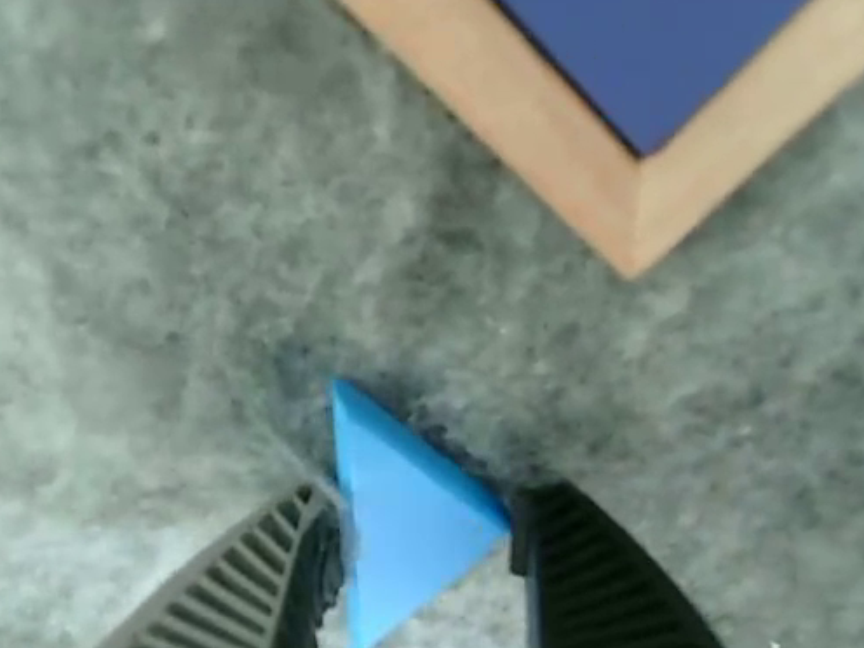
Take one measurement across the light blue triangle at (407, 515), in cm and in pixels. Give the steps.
Physical size ~ 2.4 cm
Edges: (345, 520), (507, 509)
Size in the image = sqrt((507 - 345)**2 + (520 - 509)**2) = 162 px
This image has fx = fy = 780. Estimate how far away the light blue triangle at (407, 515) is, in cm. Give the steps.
Distance from the camera = focal length * physical size / size in the image = 780 * 2.4 / 162 = 11.6 cm
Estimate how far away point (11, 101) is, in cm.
8.5
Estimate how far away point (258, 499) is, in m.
0.115
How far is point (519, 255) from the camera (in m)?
0.099
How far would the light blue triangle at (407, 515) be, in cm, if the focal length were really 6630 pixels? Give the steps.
Distance from the camera = focal length * physical size / size in the image = 6630 * 2.4 / 162 = 98.2 cm
